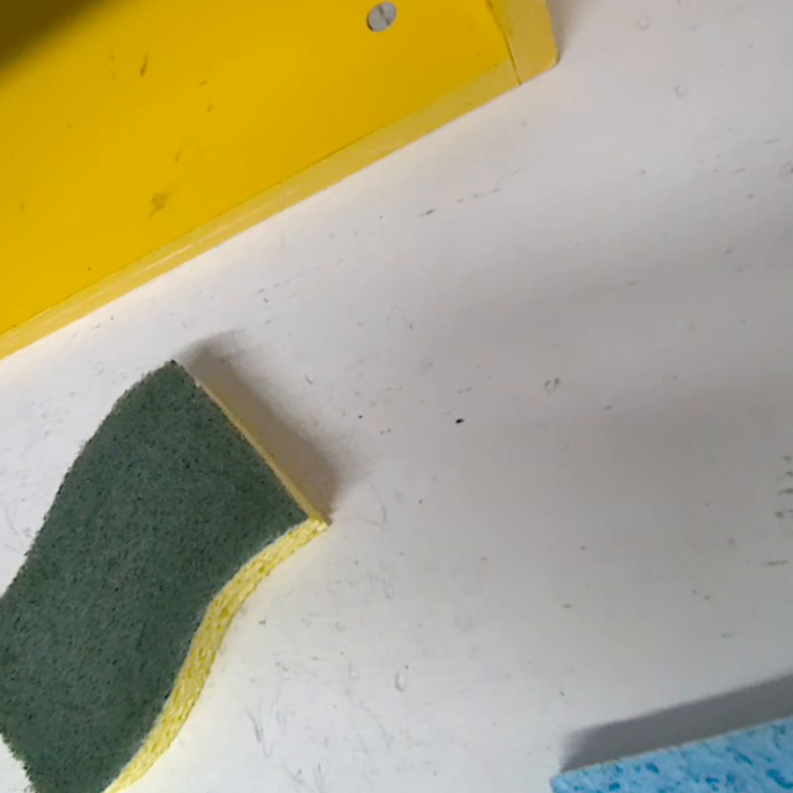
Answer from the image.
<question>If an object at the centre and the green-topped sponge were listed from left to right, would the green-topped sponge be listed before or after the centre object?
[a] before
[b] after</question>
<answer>a</answer>
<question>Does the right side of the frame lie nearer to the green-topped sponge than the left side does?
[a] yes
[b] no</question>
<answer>b</answer>
